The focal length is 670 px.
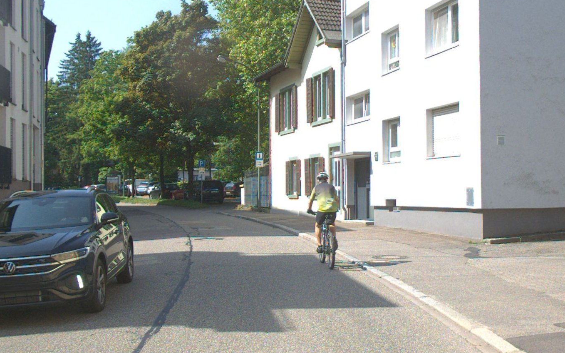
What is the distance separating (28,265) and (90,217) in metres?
2.24

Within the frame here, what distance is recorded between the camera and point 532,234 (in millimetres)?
17056

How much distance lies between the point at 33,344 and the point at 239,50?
1546 inches

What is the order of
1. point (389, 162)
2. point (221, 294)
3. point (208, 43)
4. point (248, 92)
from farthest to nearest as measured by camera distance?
point (208, 43)
point (248, 92)
point (389, 162)
point (221, 294)

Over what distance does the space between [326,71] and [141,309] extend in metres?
20.2

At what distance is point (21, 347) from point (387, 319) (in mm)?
3955

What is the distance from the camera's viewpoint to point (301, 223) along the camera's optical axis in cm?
2538

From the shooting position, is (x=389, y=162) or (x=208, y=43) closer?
(x=389, y=162)

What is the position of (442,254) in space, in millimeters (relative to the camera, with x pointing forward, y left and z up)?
(14416, -3479, -1623)

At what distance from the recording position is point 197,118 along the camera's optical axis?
4432 centimetres

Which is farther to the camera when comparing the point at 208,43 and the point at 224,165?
the point at 224,165

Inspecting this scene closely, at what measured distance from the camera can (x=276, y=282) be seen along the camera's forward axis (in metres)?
10.9

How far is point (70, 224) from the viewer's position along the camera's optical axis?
9.60 meters

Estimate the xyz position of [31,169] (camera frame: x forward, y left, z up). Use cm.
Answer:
(2949, 1080, 28)

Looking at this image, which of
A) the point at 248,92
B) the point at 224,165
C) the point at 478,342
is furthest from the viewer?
the point at 224,165

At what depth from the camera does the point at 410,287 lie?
10.3 metres

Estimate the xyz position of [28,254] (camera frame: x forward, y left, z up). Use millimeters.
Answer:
(8492, 3163, -930)

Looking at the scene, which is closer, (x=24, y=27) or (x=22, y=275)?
(x=22, y=275)

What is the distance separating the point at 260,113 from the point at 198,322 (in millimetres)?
42968

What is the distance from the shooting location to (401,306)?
8.73 m

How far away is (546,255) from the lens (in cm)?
1409

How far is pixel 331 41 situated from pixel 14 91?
12.7m

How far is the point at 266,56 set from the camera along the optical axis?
1739 inches
